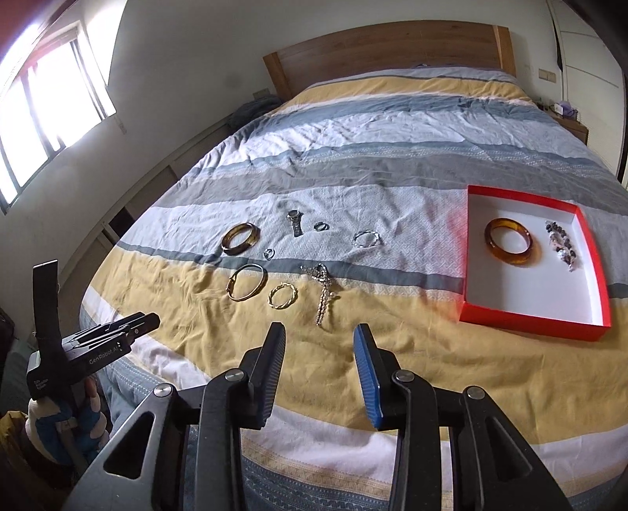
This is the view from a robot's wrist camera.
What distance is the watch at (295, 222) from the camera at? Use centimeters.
41.5 cm
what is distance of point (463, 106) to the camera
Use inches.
26.7 in
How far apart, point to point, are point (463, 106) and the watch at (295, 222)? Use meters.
0.879 m
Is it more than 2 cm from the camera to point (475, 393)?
yes
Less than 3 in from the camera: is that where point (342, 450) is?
no
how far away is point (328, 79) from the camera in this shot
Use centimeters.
139.6 cm
